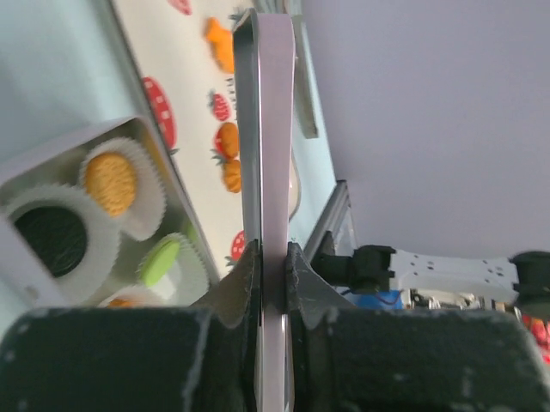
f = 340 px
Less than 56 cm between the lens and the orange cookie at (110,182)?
Yes
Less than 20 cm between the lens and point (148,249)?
No
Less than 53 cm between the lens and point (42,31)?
Yes
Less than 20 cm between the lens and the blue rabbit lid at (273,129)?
Yes
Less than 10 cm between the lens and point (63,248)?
No
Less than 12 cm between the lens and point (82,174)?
No
